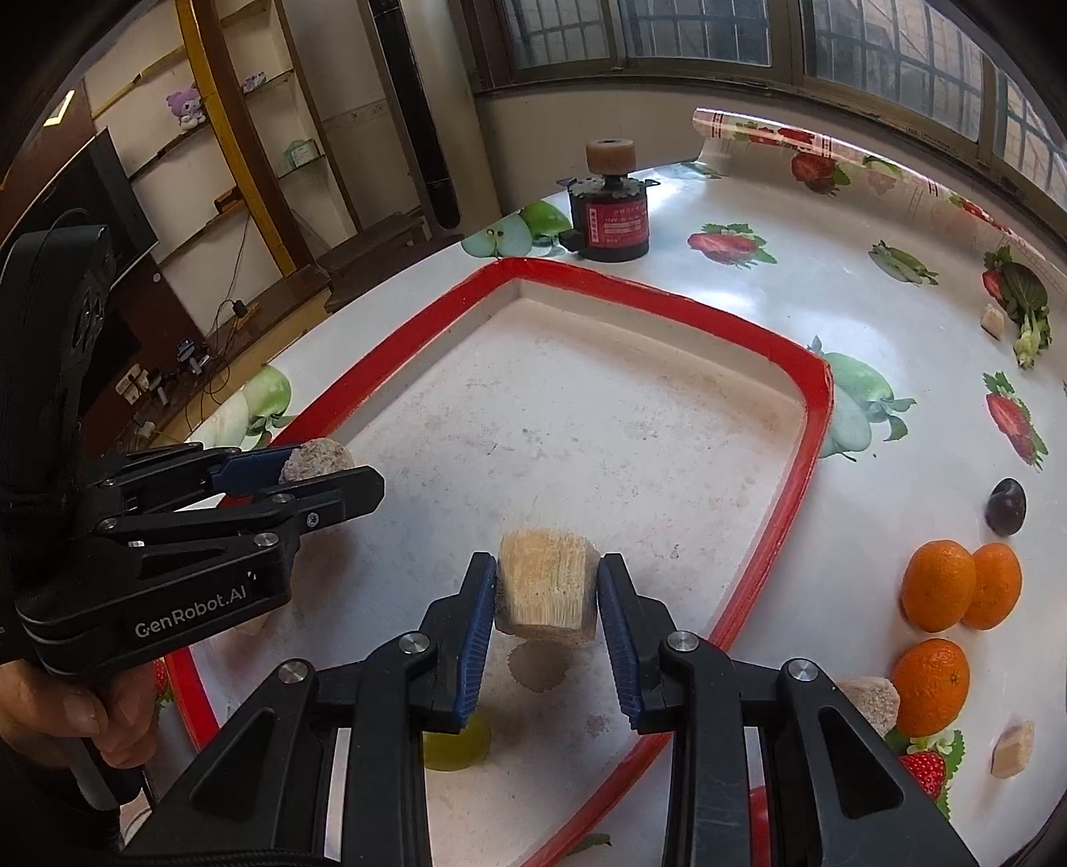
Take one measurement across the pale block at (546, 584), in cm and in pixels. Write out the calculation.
Physical size ≈ 3.2 cm
Opposite edges: (543, 640), (550, 528)
Size in pixels = √((550 - 543)² + (640 - 528)²) = 112 px
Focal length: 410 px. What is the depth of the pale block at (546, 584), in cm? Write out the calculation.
Distance from the camera = focal length × physical size / size in pixels = 410 × 3.2 / 112 = 11.7 cm
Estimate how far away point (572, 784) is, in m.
0.102
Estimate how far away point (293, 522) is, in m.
0.108
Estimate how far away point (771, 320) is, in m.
0.213
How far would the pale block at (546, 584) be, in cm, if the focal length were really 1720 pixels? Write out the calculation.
Distance from the camera = focal length × physical size / size in pixels = 1720 × 3.2 / 112 = 49.1 cm
